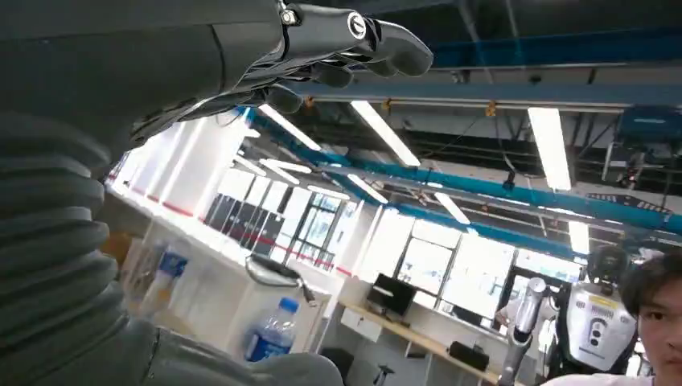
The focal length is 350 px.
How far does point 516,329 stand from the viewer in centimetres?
170.3

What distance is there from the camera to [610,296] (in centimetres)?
153.3
